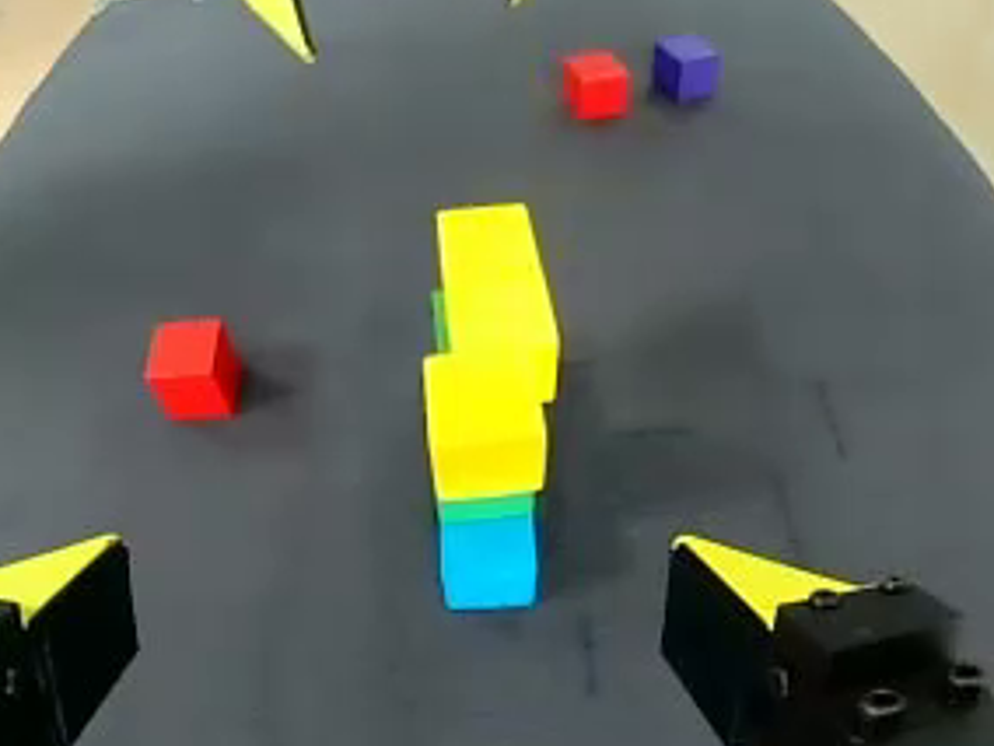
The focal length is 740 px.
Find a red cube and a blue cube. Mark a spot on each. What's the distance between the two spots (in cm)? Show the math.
Red cube: at (187, 358), depth ~ 29.0 cm
Blue cube: at (484, 551), depth ~ 22.1 cm
Offset in the image plane ~ 12.7 cm
Depth offset = 29.0 - 22.1 = 6.9 cm
Straight-line distance = sqrt(offset in the image plane**2 + depth offset**2) = sqrt(12.7**2 + 6.9**2) = 14.5 cm
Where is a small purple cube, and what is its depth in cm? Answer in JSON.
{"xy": [687, 68], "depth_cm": 41.8}
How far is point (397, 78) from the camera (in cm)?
48.1
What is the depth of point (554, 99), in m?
0.448
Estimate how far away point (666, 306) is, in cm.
32.2
